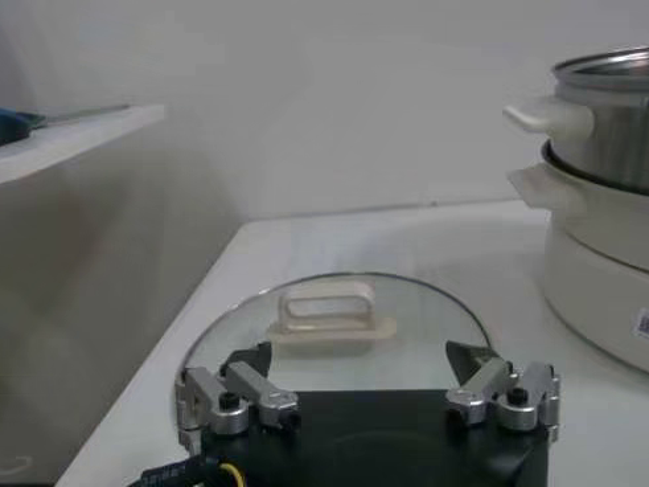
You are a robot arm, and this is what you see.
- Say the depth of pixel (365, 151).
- 68 cm.
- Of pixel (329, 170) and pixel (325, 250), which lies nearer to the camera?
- Pixel (325, 250).
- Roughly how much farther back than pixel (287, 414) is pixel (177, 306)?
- 67 cm.
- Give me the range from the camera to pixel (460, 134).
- 65 cm.
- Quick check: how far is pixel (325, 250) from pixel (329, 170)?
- 16 cm.
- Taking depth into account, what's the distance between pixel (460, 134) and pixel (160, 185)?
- 49 cm.
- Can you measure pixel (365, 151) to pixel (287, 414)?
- 57 cm.
